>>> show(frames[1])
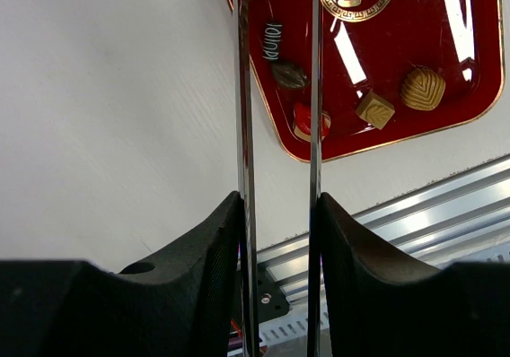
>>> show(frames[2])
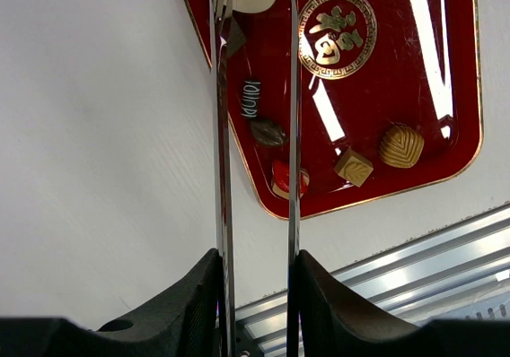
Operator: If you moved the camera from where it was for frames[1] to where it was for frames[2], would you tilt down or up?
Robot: up
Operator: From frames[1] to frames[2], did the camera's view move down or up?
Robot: up
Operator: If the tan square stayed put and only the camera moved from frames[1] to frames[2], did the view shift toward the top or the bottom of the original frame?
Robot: the top
